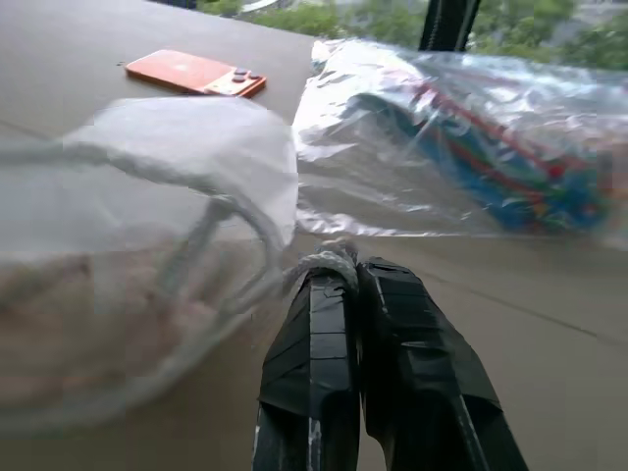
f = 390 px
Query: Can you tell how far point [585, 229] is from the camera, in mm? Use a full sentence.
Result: The range from the camera to point [585, 229] is 292 mm.
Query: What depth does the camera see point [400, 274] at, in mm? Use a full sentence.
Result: Point [400, 274] sits 80 mm from the camera.
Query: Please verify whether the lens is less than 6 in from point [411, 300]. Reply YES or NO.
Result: YES
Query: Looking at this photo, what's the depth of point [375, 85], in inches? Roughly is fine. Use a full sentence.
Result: Point [375, 85] sits 15 in from the camera.
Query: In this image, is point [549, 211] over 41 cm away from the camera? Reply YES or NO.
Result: NO
